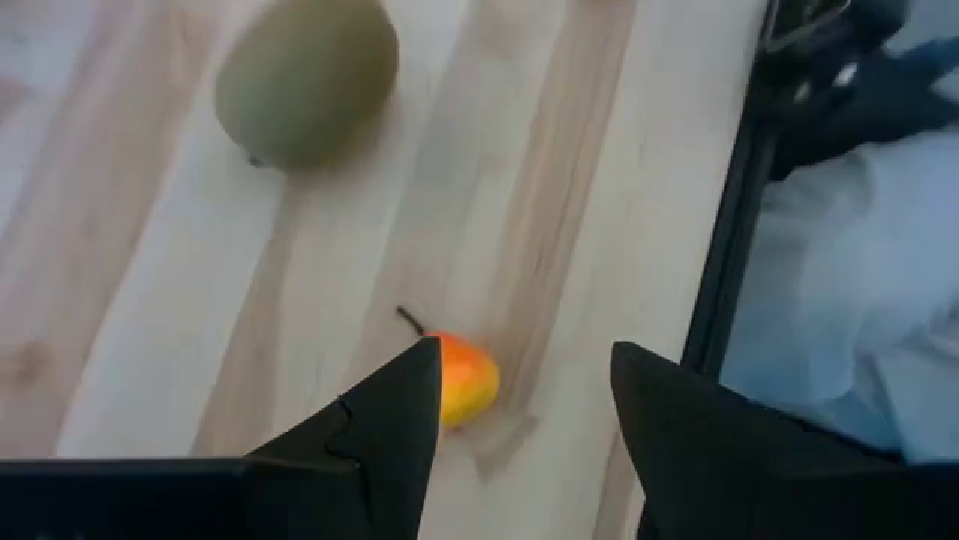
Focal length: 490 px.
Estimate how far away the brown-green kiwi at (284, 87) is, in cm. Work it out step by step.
Real size: about 6.0 cm
Edge pixels: (216, 87), (393, 87)
Apparent size = 393 - 216 = 177 px
Distance = focal length * real size / apparent size = 490 * 6.0 / 177 = 16.6 cm
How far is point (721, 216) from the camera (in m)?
0.231
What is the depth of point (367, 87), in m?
0.174
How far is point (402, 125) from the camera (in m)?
0.206
